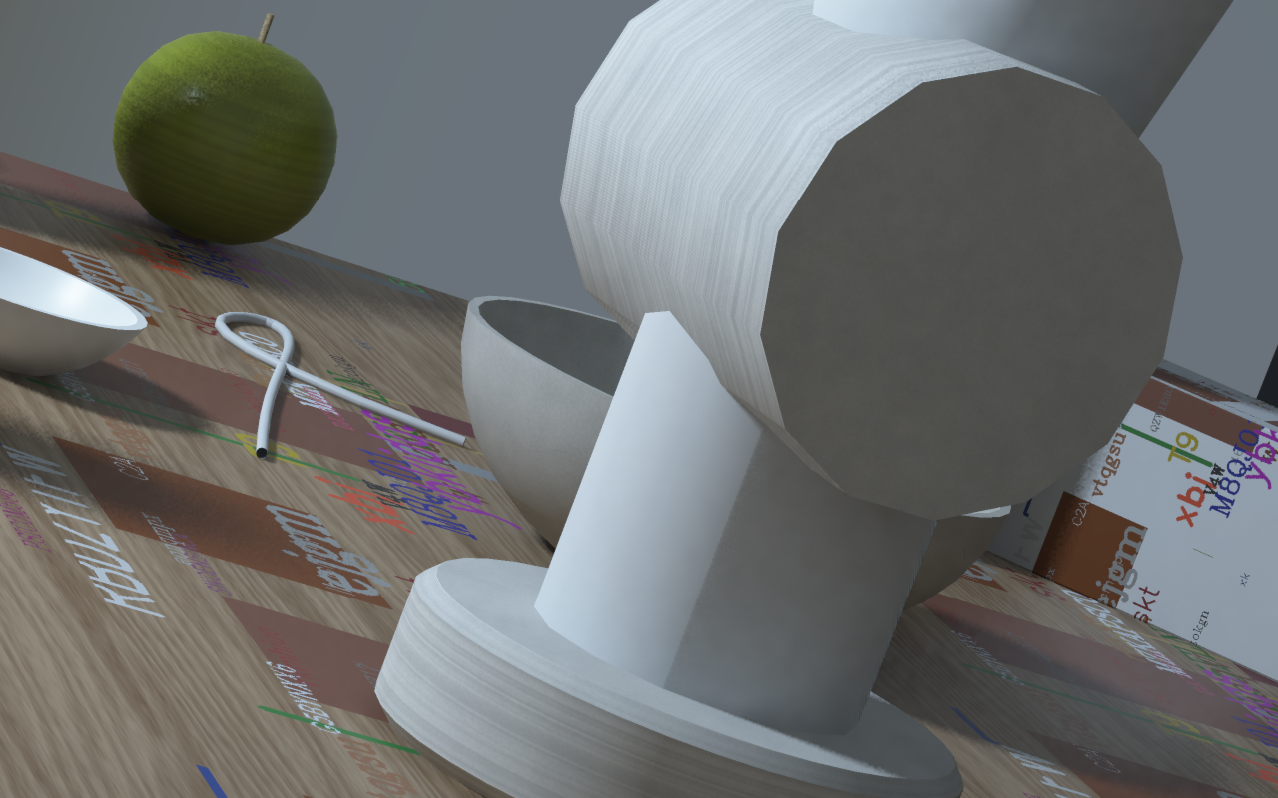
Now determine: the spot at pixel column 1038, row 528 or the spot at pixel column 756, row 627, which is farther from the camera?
the spot at pixel column 1038, row 528
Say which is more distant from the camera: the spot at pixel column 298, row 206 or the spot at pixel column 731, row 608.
the spot at pixel column 298, row 206
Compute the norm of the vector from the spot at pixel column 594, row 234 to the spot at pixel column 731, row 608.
0.10m
